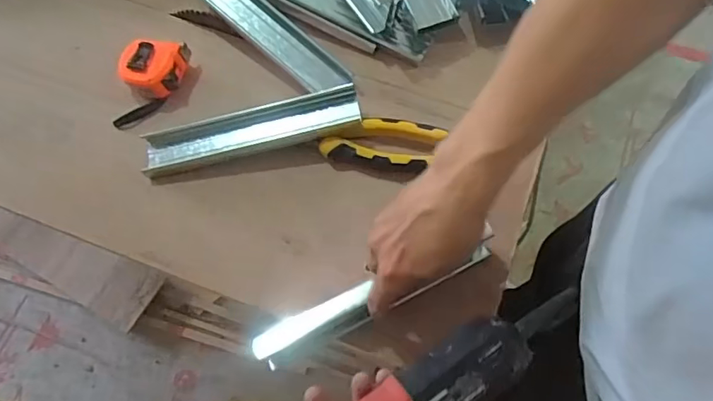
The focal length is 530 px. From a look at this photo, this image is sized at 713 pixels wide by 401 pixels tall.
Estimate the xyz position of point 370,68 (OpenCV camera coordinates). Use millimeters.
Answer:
(16, -153, 616)

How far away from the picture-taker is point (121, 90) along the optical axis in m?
0.622

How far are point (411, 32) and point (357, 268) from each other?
0.291 m

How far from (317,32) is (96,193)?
304 mm

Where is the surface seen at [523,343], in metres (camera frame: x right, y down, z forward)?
(0.125, 0.107, 0.399)

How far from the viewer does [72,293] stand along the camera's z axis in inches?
49.89

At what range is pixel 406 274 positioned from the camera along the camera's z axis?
415 millimetres

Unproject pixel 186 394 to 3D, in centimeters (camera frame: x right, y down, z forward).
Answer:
(-38.6, 43.8, 120.3)

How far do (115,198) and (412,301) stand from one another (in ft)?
1.089

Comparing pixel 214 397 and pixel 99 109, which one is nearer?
pixel 99 109

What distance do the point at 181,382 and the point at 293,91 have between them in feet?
2.865

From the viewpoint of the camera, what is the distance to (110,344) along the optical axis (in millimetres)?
1232

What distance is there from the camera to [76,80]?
630 millimetres

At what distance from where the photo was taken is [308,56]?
24.04 inches

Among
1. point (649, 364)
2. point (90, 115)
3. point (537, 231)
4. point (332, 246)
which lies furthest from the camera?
point (537, 231)

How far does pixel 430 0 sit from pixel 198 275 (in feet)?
1.249

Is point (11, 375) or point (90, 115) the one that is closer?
point (90, 115)

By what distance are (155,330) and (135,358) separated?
0.078m

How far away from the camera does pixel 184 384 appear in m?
1.210

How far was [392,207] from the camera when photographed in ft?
1.399

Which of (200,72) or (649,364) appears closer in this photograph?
(649,364)

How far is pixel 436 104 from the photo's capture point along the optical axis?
0.608m

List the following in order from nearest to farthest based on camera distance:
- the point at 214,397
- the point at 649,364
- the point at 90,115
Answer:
1. the point at 649,364
2. the point at 90,115
3. the point at 214,397
